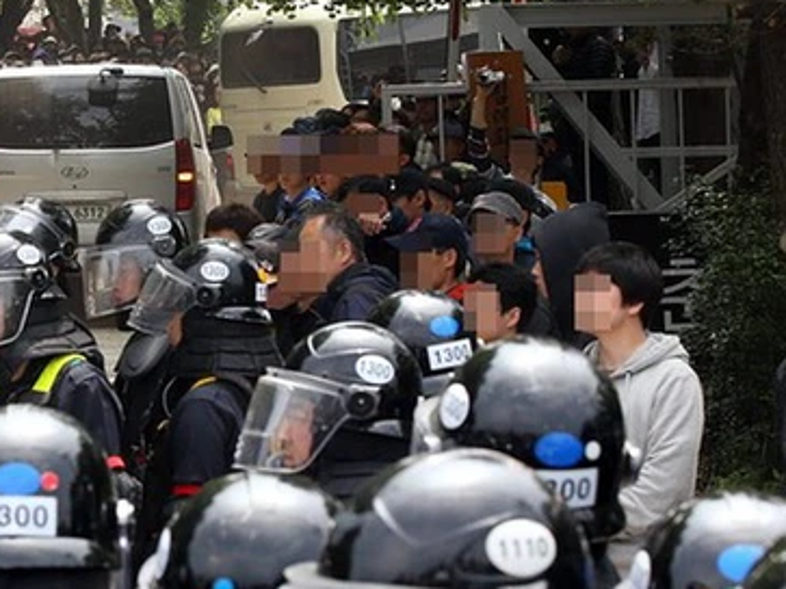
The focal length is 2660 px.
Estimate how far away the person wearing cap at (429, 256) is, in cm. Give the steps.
Opposite edges: (430, 212), (430, 292)
Actual size ≈ 29.1 cm
Size in pixels = 292 - 212 = 80 px
Depth = focal length * actual size / size in pixels = 2660 * 29.1 / 80 = 967.6 cm
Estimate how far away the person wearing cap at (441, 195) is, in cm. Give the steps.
Opposite edges: (441, 176), (441, 213)
Actual size ≈ 17.1 cm
Size in pixels = 213 - 176 = 37 px
Depth = focal length * actual size / size in pixels = 2660 * 17.1 / 37 = 1229.4 cm
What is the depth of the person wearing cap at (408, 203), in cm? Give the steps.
Opposite edges: (404, 169), (410, 230)
Actual size ≈ 28.4 cm
Size in pixels = sqrt((410 - 404)^2 + (230 - 169)^2) = 61 px
Depth = focal length * actual size / size in pixels = 2660 * 28.4 / 61 = 1238.4 cm
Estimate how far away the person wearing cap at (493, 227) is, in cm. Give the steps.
Opposite edges: (496, 191), (496, 261)
Actual size ≈ 26.7 cm
Size in pixels = 261 - 191 = 70 px
Depth = focal length * actual size / size in pixels = 2660 * 26.7 / 70 = 1014.6 cm
